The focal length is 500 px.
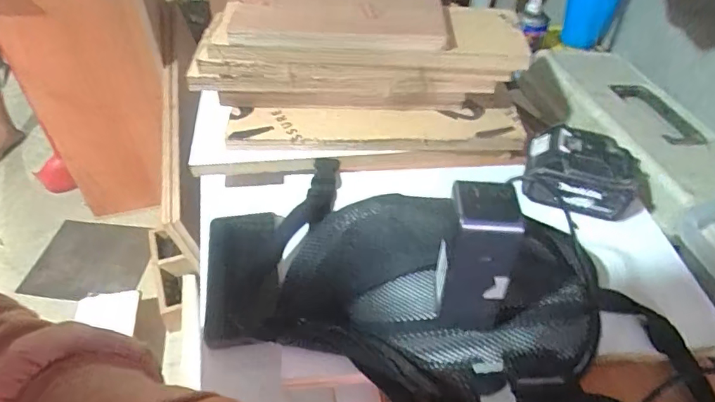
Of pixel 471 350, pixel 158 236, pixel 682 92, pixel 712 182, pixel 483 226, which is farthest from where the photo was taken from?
pixel 158 236

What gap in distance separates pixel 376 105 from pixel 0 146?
233.0cm

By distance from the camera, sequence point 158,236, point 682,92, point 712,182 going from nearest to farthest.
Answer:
point 712,182 < point 682,92 < point 158,236

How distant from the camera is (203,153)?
62.4cm

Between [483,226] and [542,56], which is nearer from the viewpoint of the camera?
[483,226]

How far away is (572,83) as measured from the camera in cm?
74.9

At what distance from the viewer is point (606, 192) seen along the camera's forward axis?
530 millimetres

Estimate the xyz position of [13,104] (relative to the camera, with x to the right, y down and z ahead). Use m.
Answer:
(-1.598, -0.449, 2.308)

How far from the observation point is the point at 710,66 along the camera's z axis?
727mm

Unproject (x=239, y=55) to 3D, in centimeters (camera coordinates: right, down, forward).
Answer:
(-14.2, -17.4, 59.5)

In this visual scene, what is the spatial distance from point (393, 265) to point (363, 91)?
250mm

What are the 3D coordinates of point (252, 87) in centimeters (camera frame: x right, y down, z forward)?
(-13.2, -14.3, 62.7)

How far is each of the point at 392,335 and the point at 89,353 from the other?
25.7 cm

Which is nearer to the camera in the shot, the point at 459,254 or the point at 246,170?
the point at 459,254

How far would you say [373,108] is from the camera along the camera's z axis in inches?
25.94

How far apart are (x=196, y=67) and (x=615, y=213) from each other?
0.517 meters

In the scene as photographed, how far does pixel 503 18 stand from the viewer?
25.24 inches

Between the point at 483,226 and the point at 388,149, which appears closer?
the point at 483,226

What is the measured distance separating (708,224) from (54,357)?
1.906ft

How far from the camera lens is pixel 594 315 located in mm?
454

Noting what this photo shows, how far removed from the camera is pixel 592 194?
535 millimetres

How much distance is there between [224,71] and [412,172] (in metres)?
0.262

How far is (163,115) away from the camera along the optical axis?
156.9cm
